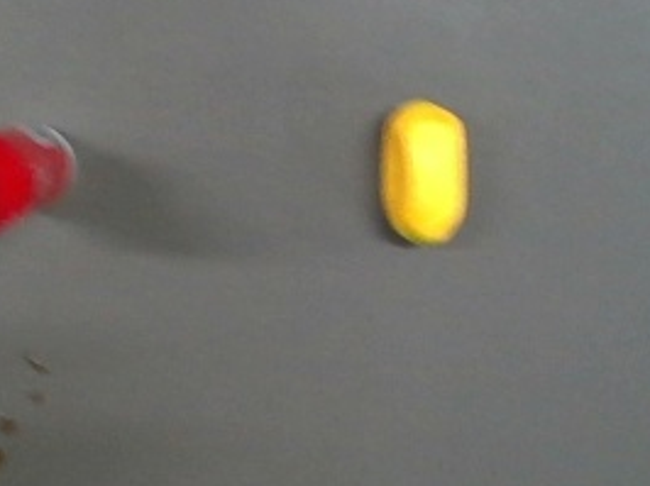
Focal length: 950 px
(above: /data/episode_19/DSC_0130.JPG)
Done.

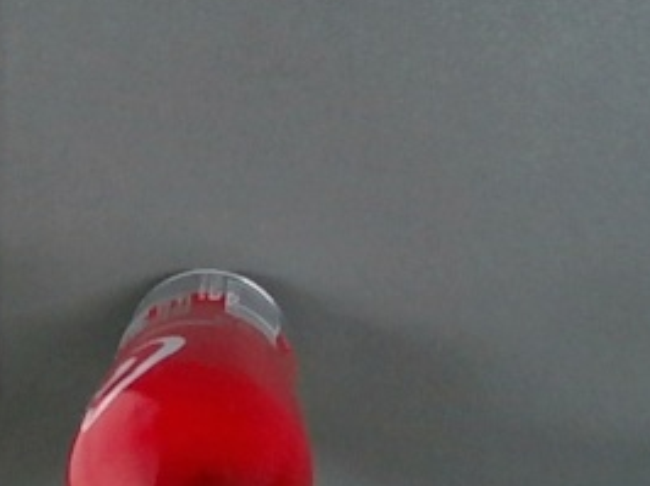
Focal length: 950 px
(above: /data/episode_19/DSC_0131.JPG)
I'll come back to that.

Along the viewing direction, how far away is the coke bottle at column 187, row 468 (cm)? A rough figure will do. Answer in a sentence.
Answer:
I'd say 16 cm.
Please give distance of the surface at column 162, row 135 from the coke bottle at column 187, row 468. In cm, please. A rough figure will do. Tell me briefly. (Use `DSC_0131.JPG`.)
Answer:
~16 cm
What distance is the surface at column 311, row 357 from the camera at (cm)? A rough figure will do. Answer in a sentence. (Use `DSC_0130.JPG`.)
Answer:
It's about 60 cm away.
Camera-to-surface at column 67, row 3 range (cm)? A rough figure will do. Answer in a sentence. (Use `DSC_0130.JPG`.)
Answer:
The depth is 55 cm.
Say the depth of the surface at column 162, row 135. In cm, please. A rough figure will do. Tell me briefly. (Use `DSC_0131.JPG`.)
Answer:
Around 30 cm.
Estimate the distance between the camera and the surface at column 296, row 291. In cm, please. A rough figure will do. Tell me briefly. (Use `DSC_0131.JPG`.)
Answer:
31 cm from the camera.
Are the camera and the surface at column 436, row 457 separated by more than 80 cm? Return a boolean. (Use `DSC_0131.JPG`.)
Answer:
False
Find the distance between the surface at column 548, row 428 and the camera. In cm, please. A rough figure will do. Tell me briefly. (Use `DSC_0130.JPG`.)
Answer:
62 cm, roughly.
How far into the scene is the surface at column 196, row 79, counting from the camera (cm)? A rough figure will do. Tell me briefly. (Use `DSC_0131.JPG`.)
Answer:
Depth: 30 cm.
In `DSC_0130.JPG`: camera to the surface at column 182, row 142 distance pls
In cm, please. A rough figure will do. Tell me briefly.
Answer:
Approximately 57 cm.
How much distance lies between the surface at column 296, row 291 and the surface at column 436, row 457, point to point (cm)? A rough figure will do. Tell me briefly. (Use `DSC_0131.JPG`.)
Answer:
About 8 cm, straight-line.
